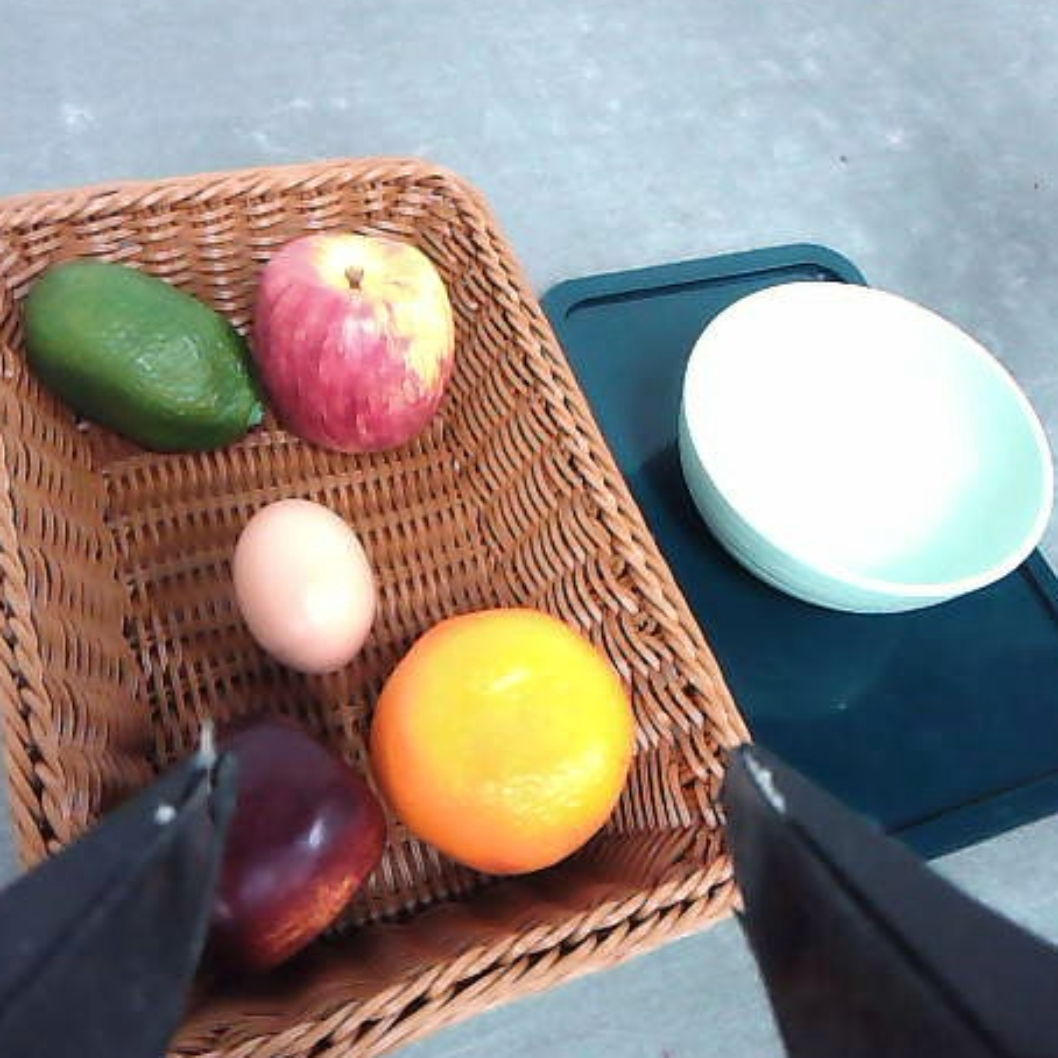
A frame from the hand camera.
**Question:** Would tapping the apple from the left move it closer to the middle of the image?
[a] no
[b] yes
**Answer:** b

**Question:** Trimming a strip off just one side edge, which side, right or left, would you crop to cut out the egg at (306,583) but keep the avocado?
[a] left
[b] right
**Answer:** b

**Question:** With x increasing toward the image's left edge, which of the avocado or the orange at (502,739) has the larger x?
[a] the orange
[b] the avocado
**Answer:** b

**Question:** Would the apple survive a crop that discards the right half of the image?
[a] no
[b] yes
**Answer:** b

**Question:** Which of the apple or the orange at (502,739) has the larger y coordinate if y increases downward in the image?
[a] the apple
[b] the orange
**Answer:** b

